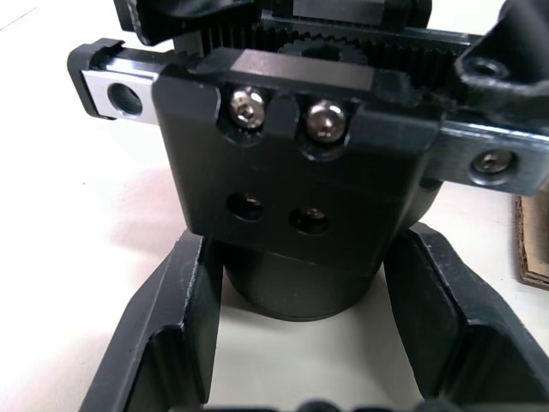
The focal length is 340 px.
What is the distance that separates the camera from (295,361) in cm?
8.1

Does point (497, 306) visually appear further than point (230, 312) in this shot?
No

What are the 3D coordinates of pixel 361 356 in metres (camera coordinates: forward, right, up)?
(0.082, 0.021, -0.037)

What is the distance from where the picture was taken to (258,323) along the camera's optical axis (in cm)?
8.8

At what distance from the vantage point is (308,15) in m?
0.064

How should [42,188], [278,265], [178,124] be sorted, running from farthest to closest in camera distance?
[42,188] > [278,265] > [178,124]

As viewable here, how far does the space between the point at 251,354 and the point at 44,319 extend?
5.6 cm

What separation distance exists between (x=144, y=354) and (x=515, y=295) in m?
0.095

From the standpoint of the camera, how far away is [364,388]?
0.252 feet

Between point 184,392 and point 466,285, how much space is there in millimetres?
56

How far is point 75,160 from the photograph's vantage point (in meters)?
0.129

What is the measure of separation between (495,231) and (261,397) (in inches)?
3.41

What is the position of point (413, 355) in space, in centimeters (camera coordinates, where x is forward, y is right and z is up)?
(7.1, 3.0, -3.2)

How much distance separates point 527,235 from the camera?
10.0cm

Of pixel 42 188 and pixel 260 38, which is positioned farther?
pixel 42 188

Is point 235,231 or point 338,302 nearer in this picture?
point 235,231

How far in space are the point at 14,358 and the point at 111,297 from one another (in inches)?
0.97

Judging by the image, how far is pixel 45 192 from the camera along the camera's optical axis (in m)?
0.118

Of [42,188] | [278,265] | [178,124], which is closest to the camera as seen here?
[178,124]

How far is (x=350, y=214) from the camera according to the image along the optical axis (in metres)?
0.052

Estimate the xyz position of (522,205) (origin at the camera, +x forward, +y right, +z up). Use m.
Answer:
(0.108, 0.081, 0.000)

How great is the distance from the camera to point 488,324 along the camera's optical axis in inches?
2.20

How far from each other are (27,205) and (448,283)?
0.128m
